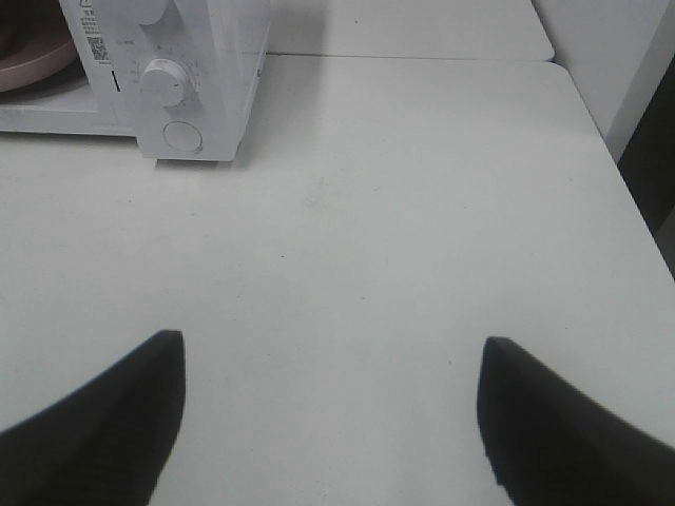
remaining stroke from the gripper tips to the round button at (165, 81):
0.365 meters.
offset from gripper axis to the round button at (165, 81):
Left by 0.138 meters, up by 0.033 meters.
